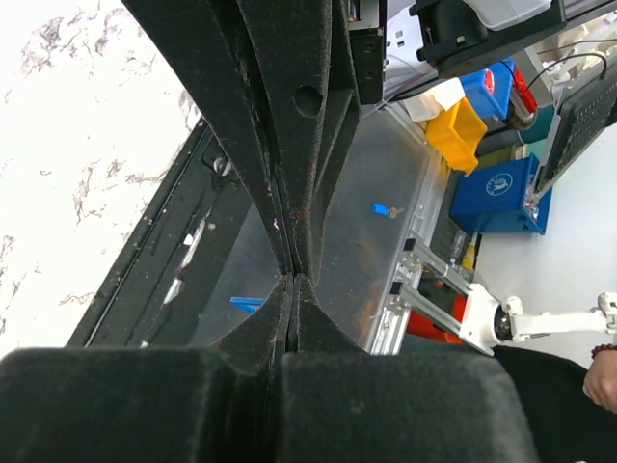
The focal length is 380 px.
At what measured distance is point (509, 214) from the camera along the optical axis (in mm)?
2181

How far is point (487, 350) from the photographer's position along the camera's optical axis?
100.5cm

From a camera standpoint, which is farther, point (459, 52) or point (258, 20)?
point (459, 52)

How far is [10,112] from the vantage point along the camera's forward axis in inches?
17.50

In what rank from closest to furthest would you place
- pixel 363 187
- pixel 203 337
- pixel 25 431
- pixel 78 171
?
pixel 25 431 → pixel 78 171 → pixel 203 337 → pixel 363 187

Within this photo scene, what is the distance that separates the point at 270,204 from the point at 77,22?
1.768 feet

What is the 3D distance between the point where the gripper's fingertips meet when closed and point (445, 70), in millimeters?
349

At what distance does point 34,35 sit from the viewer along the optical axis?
0.46 meters

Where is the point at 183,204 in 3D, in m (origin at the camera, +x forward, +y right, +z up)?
(0.569, -0.192, 0.047)

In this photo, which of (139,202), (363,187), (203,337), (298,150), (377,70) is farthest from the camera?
(363,187)

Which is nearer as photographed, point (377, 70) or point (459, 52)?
point (377, 70)

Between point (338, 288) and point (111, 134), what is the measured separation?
1.561 ft

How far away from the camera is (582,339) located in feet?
5.34

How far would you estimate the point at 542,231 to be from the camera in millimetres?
2200

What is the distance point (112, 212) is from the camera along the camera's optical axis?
1.666 ft

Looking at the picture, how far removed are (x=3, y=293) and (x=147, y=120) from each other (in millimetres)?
285

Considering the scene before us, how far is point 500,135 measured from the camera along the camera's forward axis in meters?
2.23

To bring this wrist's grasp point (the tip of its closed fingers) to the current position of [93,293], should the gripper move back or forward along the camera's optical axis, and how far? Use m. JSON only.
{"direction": "forward", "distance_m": 0.341}

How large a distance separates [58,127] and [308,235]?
48.3cm

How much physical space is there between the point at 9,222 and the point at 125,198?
132 mm

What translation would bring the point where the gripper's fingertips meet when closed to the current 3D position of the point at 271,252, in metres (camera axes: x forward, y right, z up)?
(0.509, -0.063, -0.009)

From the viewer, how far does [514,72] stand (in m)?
1.11

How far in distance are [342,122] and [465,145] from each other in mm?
864

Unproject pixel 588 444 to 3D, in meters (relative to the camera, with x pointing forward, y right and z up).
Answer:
(0.756, 0.561, -0.420)

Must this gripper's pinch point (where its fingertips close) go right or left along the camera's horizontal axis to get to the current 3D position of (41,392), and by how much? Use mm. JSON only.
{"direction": "left", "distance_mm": 16}

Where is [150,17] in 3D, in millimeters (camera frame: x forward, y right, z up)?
(89, -38, 52)

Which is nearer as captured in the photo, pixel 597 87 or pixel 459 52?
pixel 459 52
